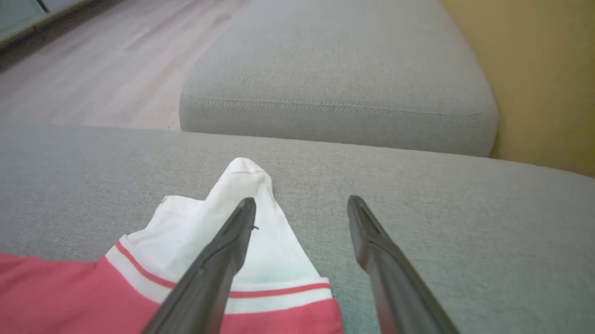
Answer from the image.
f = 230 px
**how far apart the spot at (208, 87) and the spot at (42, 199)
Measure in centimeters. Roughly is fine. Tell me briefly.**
Close to 27 cm.

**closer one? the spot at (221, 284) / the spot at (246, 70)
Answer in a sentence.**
The spot at (221, 284) sits closer.

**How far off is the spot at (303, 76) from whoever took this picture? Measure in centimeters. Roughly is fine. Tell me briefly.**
Depth: 37 cm.

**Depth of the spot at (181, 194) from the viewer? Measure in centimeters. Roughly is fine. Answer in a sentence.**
The spot at (181, 194) sits about 20 cm away.

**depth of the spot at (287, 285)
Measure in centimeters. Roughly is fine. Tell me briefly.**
Close to 14 cm.

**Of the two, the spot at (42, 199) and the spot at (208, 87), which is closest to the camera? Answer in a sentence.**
The spot at (42, 199) is in front.

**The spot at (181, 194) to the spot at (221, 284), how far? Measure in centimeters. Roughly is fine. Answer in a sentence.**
I'd say 16 cm.

